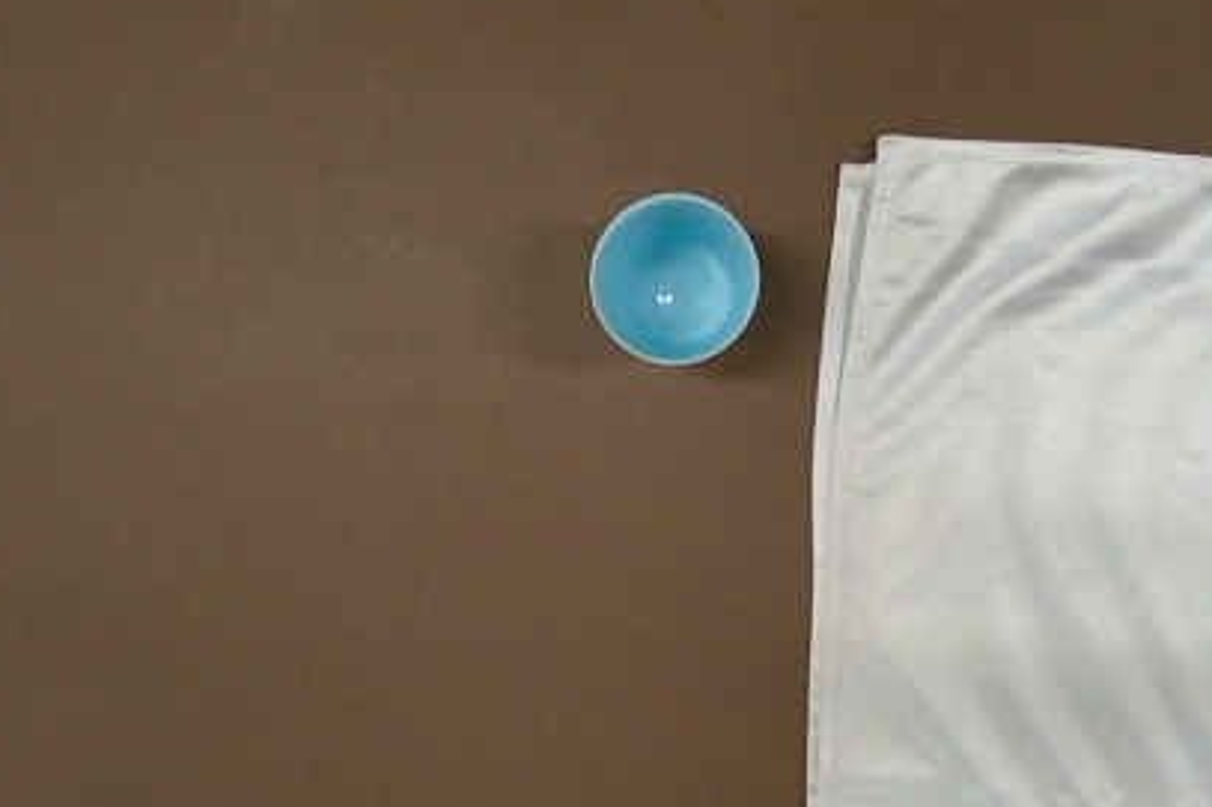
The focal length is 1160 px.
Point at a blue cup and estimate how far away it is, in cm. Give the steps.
Pixel: (674, 263)
Opposite edges: (674, 195), (674, 364)
Size in pixels = 364 - 195 = 169 px
Physical size ≈ 8.4 cm
Depth = focal length × physical size / size in pixels = 1160 × 8.4 / 169 = 57.7 cm
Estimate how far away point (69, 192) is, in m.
0.602
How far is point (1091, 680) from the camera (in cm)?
61.3
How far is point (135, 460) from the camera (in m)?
0.608
